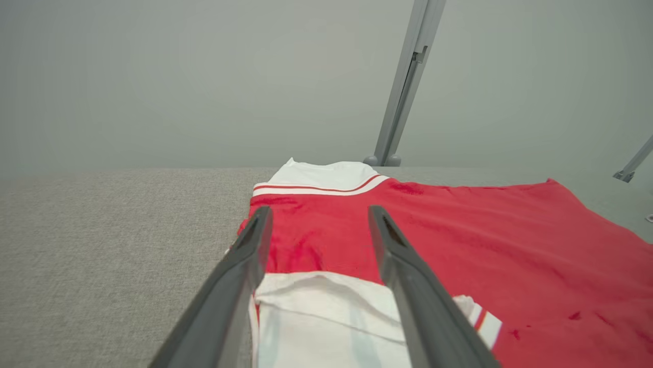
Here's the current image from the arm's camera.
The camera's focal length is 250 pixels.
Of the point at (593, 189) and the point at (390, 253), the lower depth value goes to the point at (390, 253).
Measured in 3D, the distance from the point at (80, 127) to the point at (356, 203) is 58.0 cm.
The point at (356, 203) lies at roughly 25.5 cm from the camera.
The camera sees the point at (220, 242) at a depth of 20.2 cm.
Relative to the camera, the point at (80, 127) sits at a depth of 47.4 cm.
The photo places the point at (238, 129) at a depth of 55.0 cm.
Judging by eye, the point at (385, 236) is 8.7 cm from the camera.
